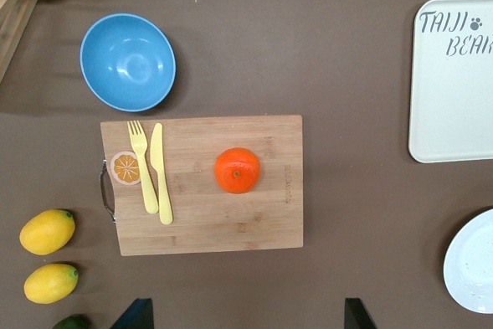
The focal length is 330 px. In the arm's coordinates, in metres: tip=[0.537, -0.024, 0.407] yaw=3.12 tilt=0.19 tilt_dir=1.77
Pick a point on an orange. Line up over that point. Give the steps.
Orange: at (237, 170)
Spot straight below the gripper: (253, 161)
Offset right in the image ≈ -0.026 m
Offset up in the image ≈ -0.011 m
Image right, in the arm's axes = (cos(yaw), sin(yaw)) = (cos(3.12), sin(3.12)) = (-1.000, 0.022)
Image up, in the arm's axes = (-sin(yaw), cos(yaw)) = (-0.022, -1.000)
Move = offset right · image right + offset up · image up = -0.026 · (-1.000, 0.022) + (-0.011) · (-0.022, -1.000) = (0.026, 0.010) m
Target = tip + move = (0.537, -0.024) + (0.026, 0.010) = (0.563, -0.014) m
Distance to move = √(0.026² + 0.010²) = 0.028 m
Lined up to begin with (within 0.02 m)? 0.028 ≥ 0.02, so no
